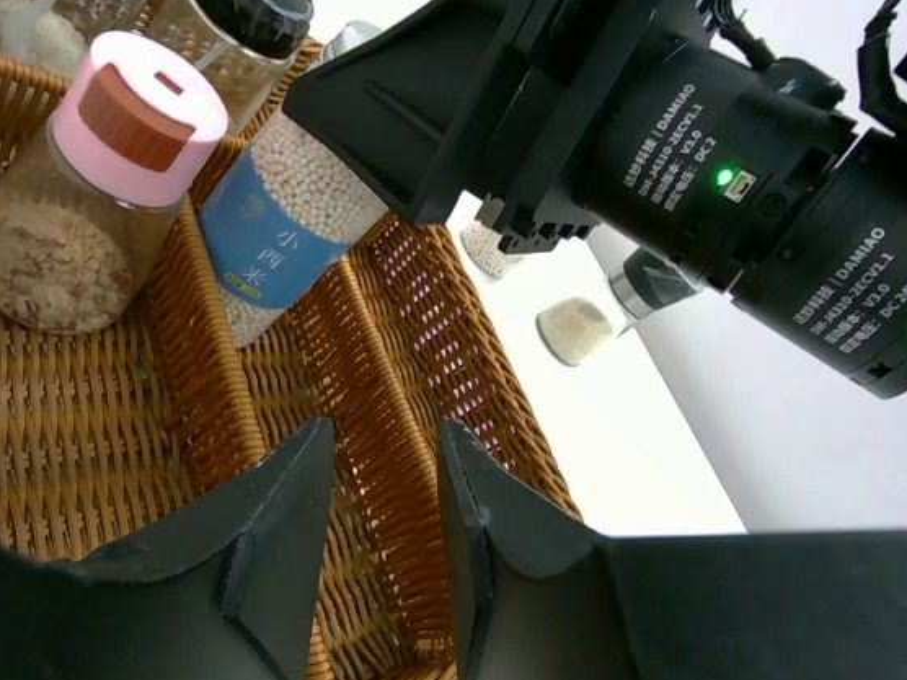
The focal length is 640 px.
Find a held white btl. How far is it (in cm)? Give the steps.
Location: (271, 230)
Endpoints: (220, 183), (316, 279)
Apparent size = √((316 − 220)² + (279 − 183)²) = 136 px
Actual size ≈ 5.5 cm
Depth = focal length × actual size ÷ apparent size = 640 × 5.5 ÷ 136 = 25.9 cm
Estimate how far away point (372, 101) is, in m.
0.20
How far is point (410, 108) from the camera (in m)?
0.19
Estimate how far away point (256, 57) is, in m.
0.30
